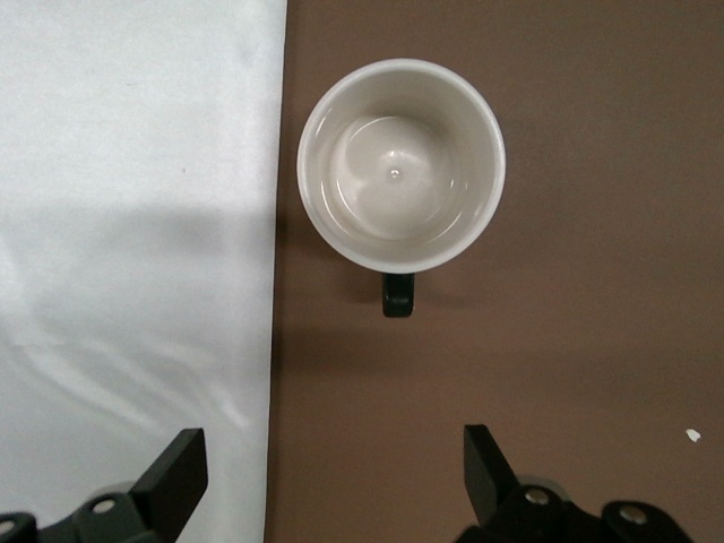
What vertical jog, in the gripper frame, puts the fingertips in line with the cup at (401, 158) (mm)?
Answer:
119 mm up
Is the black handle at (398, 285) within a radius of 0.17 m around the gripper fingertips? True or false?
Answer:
true
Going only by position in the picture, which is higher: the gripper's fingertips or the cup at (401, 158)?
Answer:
the cup at (401, 158)
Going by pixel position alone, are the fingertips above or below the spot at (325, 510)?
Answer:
above
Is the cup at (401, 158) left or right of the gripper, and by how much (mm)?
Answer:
35 mm to the right
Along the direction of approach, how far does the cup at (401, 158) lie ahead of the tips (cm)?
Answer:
13.1 cm
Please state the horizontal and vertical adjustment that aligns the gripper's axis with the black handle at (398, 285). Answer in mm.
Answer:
30 mm to the right, 44 mm up
